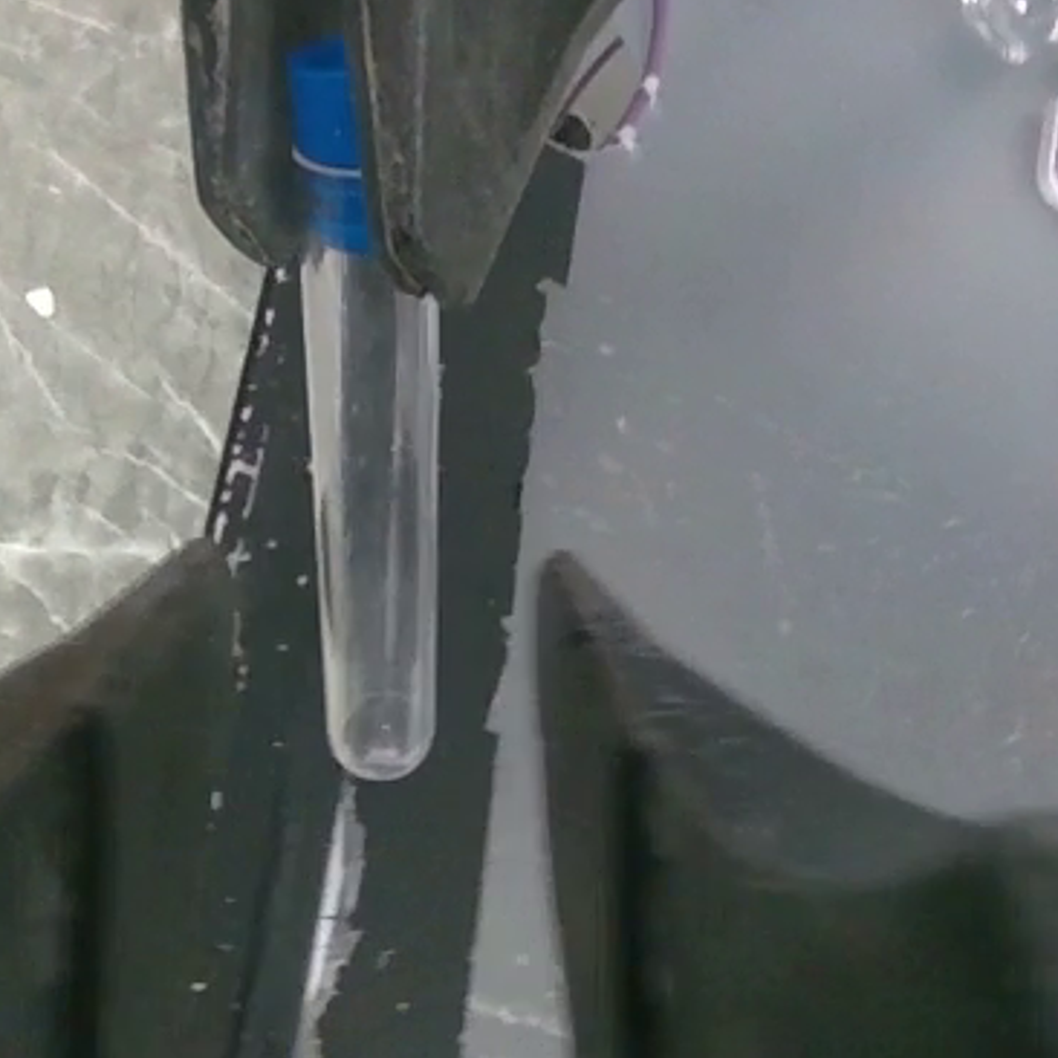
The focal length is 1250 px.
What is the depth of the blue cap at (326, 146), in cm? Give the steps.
True size: about 1.6 cm
Edges: (312, 44), (342, 250)
Apparent size = sqrt((342 - 312)^2 + (250 - 44)^2) = 208 px
Depth = focal length * true size / apparent size = 1250 * 1.6 / 208 = 9.6 cm
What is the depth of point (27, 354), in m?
0.411
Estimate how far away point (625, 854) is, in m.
0.069
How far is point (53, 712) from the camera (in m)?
0.091
